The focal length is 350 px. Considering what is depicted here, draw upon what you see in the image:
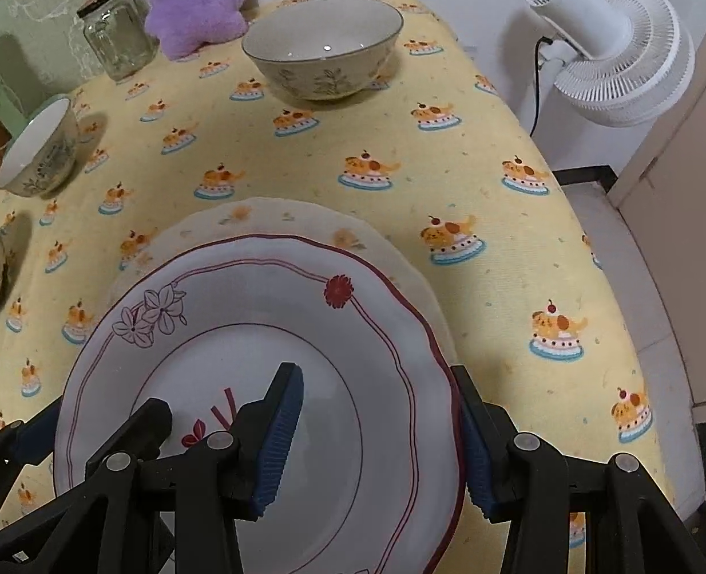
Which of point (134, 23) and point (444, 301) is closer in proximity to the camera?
point (444, 301)

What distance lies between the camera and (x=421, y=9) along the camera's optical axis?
0.343m

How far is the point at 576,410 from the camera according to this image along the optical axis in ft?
0.543

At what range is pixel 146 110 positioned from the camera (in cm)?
31.2

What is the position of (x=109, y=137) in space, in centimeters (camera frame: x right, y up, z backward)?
(-28.0, 16.7, -30.5)

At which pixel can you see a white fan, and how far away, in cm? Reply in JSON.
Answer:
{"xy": [607, 49], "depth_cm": 32.7}

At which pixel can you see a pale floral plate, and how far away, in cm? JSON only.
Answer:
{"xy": [270, 218], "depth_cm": 18.0}

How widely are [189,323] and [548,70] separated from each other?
0.593m

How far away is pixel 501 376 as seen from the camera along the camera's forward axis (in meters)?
0.180

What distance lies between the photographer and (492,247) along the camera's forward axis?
0.209 metres

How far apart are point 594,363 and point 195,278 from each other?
22.1cm

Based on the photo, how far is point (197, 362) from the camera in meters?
0.140

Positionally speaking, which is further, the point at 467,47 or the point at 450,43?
the point at 467,47

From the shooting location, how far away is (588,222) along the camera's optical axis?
0.997 meters

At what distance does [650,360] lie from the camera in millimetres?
794

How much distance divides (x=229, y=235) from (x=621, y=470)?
0.190m

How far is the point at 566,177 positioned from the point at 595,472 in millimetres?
1252

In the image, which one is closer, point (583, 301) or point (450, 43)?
point (583, 301)

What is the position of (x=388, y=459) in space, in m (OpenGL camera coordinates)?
(0.010, -0.052, -0.097)

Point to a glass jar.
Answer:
(118, 38)
